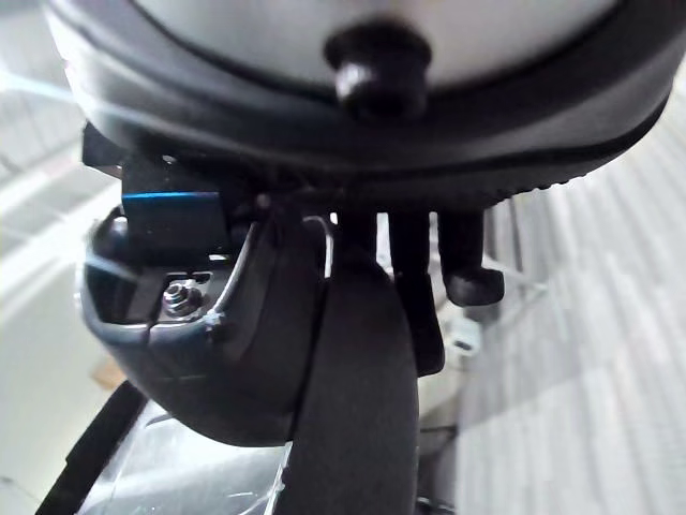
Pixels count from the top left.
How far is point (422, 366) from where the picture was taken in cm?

10.5 centimeters

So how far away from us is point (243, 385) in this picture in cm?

5.9 centimeters

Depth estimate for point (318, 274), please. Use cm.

7.7 centimeters

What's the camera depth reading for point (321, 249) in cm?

8.1 centimeters

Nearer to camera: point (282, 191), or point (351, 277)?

Point (282, 191)

